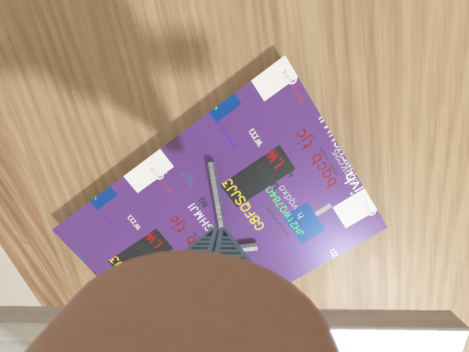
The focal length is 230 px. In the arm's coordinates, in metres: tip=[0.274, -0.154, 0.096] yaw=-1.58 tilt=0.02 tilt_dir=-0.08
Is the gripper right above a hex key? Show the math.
Hex key: pixel (219, 202)
Going straight down, the gripper lands at: (224, 200)
Gap right in the picture ~ -0.003 m
Gap up in the picture ~ 0.001 m
Picture right, in the arm's axes = (cos(yaw), sin(yaw)) = (cos(-1.58), sin(-1.58)) = (-0.009, -1.000)
Picture up, in the arm's axes = (-sin(yaw), cos(yaw)) = (1.000, -0.009)
Move = gap right * picture right + gap up * picture up = -0.003 * (-0.009, -1.000) + 0.001 * (1.000, -0.009) = (0.001, 0.003) m
Goal = tip + move = (0.274, -0.154) + (0.001, 0.003) = (0.275, -0.151) m
Distance to move = sqrt(0.001**2 + 0.003**2) = 0.003 m
Lined up (within 0.02 m)? 0.003 < 0.02, so yes
